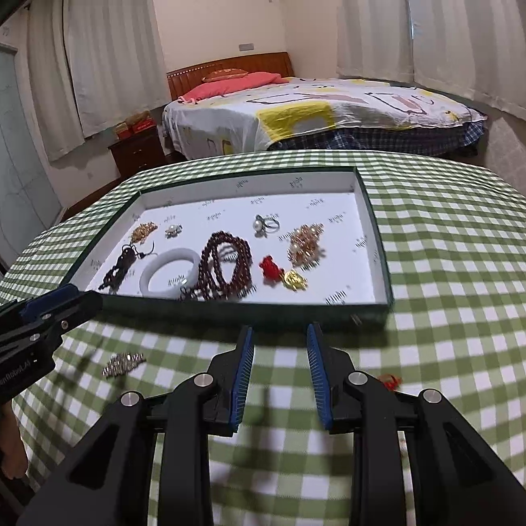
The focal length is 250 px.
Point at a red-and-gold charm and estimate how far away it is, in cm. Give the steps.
Position in the image: (282, 273)
Endpoints: (260, 263), (304, 289)
Size in pixels = sqrt((304 - 260)**2 + (289 - 263)**2) = 51 px
Real size ~ 4.2 cm
Depth = focal length * real size / size in pixels = 250 * 4.2 / 51 = 20.6 cm
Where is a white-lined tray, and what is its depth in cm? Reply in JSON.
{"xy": [375, 259], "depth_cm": 18.8}
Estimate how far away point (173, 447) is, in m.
0.05
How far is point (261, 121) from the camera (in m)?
0.50
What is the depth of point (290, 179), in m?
0.30
